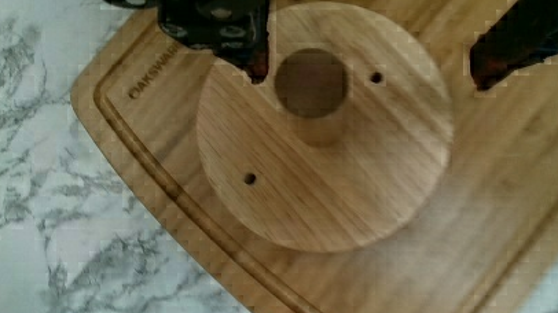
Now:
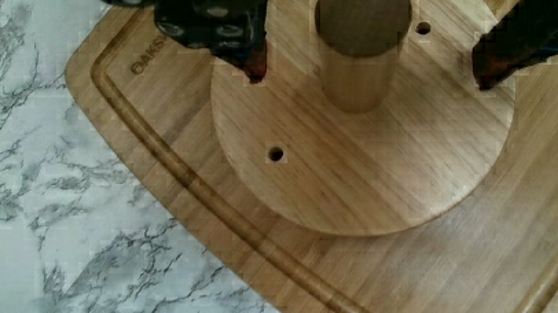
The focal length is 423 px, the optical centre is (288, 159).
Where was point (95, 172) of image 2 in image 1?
[95, 182]
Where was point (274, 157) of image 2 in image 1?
[248, 181]
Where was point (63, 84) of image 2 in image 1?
[68, 101]
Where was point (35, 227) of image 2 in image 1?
[42, 228]
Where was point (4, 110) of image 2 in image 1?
[15, 122]
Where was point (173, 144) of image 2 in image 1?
[163, 162]
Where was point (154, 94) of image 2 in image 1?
[148, 117]
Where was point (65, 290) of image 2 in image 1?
[67, 285]
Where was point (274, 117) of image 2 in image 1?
[249, 146]
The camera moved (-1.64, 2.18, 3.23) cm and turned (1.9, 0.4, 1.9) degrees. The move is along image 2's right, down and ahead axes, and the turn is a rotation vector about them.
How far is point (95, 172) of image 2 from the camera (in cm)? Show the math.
Match in image 1: (95, 182)
Lens distortion: small
Corrected for the turn = (95, 182) rotated by (-1.9, -0.4, -1.9) degrees = (92, 203)
Disparity in y = 203 - 172 = 31 px
Pixels from centre = 203 - 159 = 44 px
Depth = (focal length × move down - pixels from centre × move ahead) / disparity = (423 × 2.18 - 44 × 3.23) / 31 = (922.14 - 142.12) / 31 = 780.02 / 31 = 25.2 cm
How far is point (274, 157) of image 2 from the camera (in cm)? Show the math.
Match in image 1: (248, 181)
Lens distortion: small
Corrected for the turn = (248, 181) rotated by (-1.9, -0.4, -1.9) degrees = (246, 196)
Disparity in y = 196 - 157 = 39 px
Pixels from centre = 196 - 159 = 37 px
Depth = (focal length × move down - pixels from centre × move ahead) / disparity = (423 × 2.18 - 37 × 3.23) / 39 = (922.14 - 119.51) / 39 = 802.63 / 39 = 20.6 cm
